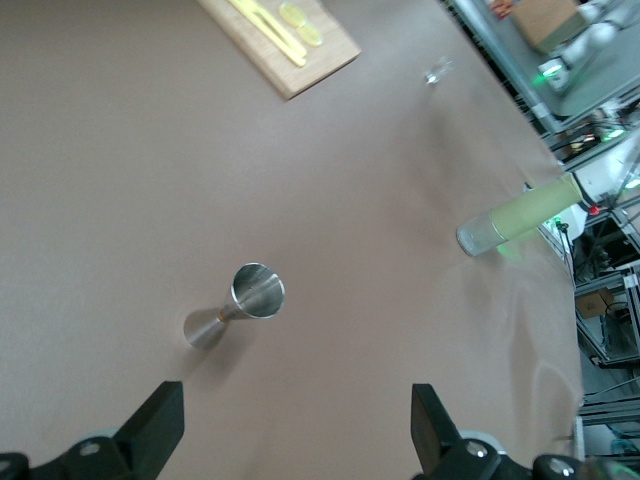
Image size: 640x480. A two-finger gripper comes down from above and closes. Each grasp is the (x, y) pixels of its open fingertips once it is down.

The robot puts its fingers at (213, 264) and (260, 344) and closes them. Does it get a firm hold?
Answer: Yes

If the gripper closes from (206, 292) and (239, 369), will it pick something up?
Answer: No

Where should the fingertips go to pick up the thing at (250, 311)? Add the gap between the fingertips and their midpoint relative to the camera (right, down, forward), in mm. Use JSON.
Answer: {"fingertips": [[233, 264], [269, 330]], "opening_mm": 66, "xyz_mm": [-63, 46, 336]}

